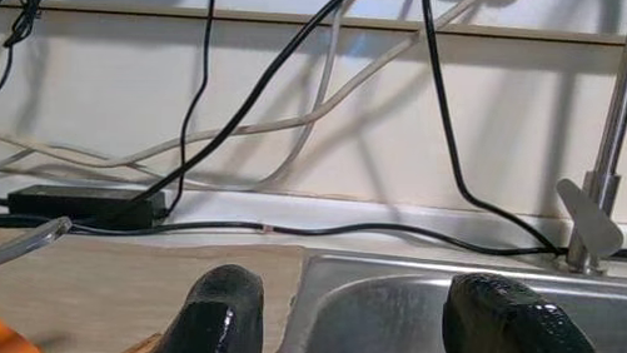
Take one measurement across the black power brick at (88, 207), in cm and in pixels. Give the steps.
Real span ≈ 14.3 cm
Endpoints: (7, 202), (163, 212)
Span in the image = √((163 - 7)² + (212 - 202)²) = 156 px
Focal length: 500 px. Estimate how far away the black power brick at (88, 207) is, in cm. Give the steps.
Depth = focal length · real span / span in the image = 500 · 14.3 / 156 = 45.8 cm
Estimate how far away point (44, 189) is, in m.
0.481
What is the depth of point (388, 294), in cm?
39.9
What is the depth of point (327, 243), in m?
0.478
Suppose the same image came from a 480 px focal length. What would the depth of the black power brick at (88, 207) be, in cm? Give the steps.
Depth = focal length · real span / span in the image = 480 · 14.3 / 156 = 44.0 cm
